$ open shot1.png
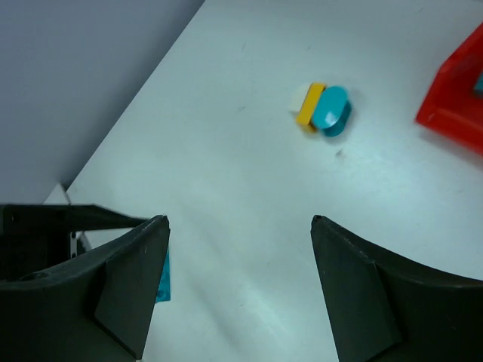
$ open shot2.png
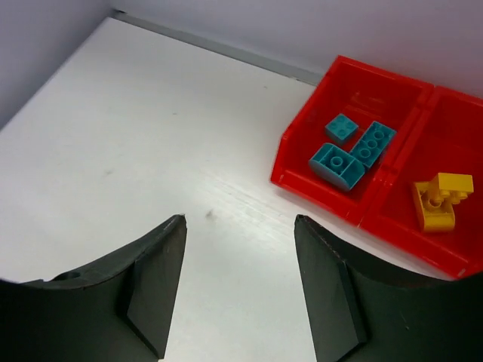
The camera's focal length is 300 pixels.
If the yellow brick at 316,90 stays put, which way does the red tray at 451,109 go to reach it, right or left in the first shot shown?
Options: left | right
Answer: left
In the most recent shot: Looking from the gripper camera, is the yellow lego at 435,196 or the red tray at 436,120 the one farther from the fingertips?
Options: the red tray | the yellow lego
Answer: the red tray
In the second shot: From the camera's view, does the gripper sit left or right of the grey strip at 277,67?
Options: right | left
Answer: left
